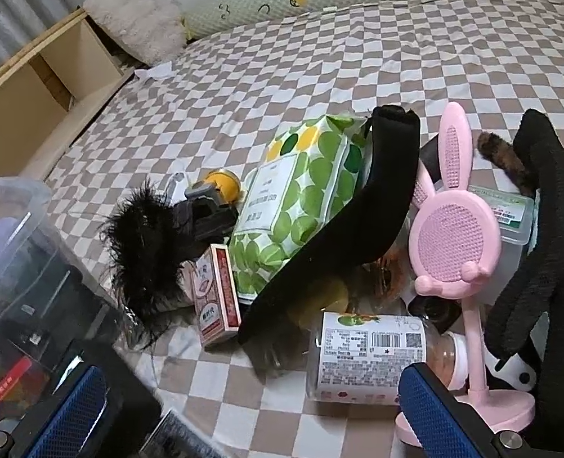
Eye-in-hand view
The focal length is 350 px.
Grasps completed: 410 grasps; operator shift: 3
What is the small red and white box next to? It is next to the green and white pack with the round spots.
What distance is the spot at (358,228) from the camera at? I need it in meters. Close to 0.253 m.
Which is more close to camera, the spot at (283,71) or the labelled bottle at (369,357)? The labelled bottle at (369,357) is the nearer one.
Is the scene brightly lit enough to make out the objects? Yes, the light is good enough to make out the objects clearly.
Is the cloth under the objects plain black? No, it has a grey and white checked pattern.
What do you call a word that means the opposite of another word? A word that means the opposite of another is called an antonym.
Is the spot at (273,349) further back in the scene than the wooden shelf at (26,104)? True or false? false
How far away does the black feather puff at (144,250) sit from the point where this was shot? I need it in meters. I'd estimate 0.364 m.
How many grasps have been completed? 410 grasps have been completed.
